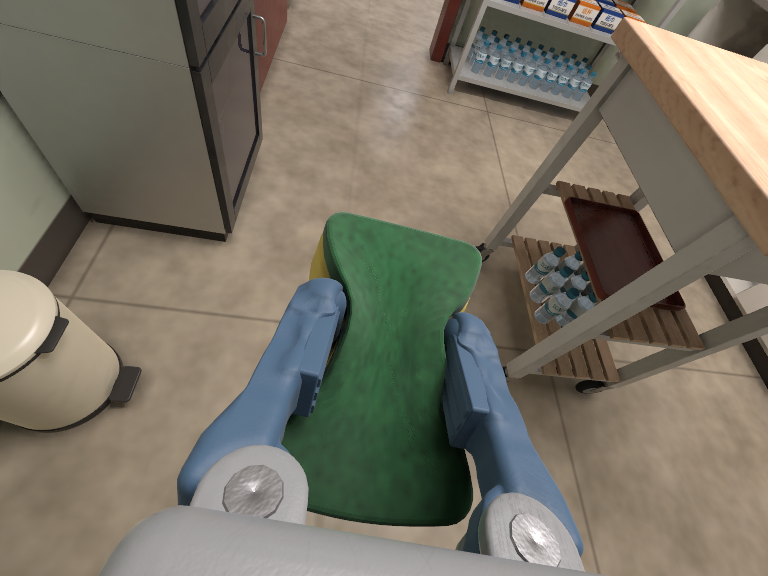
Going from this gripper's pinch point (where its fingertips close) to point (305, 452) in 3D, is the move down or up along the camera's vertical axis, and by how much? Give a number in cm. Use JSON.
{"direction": "down", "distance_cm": 3.2}

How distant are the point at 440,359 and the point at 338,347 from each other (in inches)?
1.25

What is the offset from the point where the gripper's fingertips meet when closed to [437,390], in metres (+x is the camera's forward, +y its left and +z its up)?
(-0.016, -0.014, -0.018)

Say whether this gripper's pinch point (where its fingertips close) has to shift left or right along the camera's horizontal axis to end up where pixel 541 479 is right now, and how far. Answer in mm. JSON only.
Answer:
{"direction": "right", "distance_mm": 32}

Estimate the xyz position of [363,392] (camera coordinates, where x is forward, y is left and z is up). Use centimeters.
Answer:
(10.6, 0.6, -3.2)

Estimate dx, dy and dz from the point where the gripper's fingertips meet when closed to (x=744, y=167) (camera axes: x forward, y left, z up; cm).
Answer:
(41.5, -54.8, 19.6)

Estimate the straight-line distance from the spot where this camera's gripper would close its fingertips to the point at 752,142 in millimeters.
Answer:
820

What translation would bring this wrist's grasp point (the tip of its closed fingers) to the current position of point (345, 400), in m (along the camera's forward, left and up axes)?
(-0.019, 0.014, -0.020)

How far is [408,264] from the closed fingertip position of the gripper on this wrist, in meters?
0.023

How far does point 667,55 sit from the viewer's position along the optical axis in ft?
2.419

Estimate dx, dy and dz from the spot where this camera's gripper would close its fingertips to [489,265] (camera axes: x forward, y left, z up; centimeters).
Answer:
(140.0, -45.4, 11.0)

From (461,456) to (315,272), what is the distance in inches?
3.13

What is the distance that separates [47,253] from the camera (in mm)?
1035

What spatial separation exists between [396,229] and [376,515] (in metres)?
0.093

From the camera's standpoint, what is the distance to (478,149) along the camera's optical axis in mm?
1965

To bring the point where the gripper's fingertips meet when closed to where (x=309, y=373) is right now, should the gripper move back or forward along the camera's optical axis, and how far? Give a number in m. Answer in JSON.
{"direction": "back", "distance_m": 0.039}

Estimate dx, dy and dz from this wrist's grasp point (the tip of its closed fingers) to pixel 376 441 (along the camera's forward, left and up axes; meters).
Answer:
(-0.021, 0.004, -0.032)

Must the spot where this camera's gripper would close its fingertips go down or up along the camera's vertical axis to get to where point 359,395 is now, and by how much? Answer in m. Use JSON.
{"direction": "down", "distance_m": 0.020}

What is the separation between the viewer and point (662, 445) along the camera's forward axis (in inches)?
49.56

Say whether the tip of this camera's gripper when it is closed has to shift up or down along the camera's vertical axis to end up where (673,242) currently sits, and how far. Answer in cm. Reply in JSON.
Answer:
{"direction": "up", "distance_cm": 9.9}
